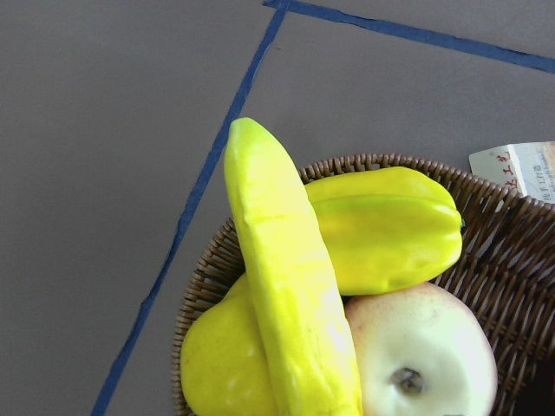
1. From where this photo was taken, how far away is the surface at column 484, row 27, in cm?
28 centimeters
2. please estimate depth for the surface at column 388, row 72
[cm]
29 centimeters
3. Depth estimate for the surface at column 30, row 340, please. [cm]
32 centimeters
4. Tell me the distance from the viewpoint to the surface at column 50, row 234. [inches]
13 inches
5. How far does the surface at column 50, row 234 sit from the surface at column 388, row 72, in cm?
30 centimeters
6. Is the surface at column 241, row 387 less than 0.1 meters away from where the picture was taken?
nope
